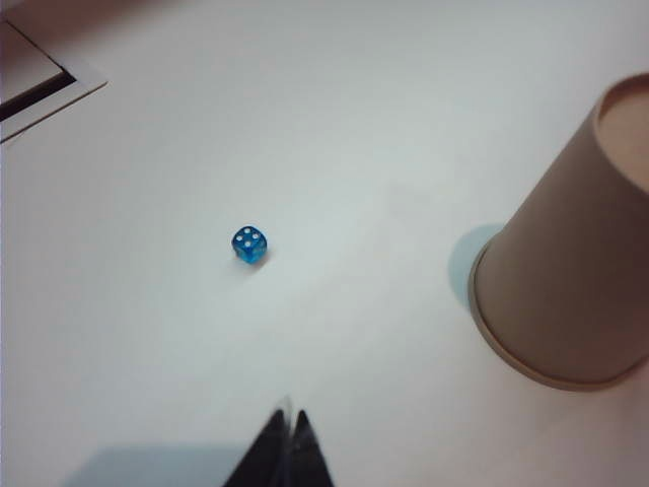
Q: Ignoring left-right and up-down, how far ahead of the fingers along the tool axis is the blue die? Round it.
A: About 11 centimetres
Q: Hey, is the hand aimed at the blue die to within about 1 centimetre? Reply YES or NO.
A: NO
